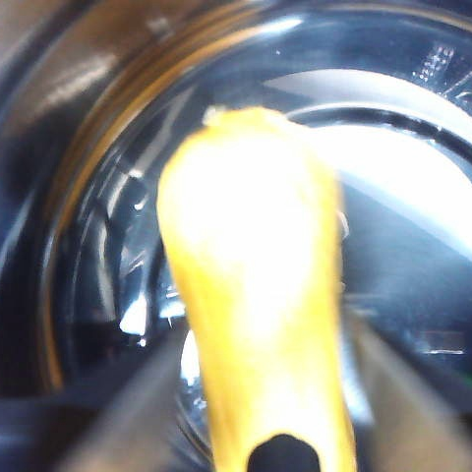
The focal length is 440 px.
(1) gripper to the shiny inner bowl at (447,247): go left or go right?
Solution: Right for the shiny inner bowl at (447,247).
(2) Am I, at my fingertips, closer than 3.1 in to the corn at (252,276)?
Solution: yes
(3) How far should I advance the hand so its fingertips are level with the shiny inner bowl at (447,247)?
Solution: 3.0 cm forward.
